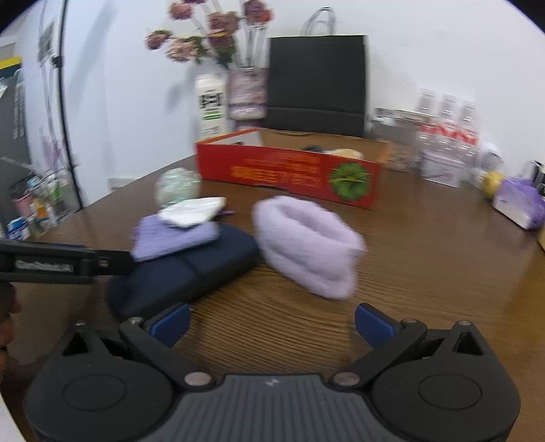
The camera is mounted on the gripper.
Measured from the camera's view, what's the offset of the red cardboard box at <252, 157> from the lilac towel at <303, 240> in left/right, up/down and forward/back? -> 5.5 centimeters to the left / 13.5 centimeters up / 20.3 centimeters forward.
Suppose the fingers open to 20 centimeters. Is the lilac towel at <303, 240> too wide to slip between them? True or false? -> False.
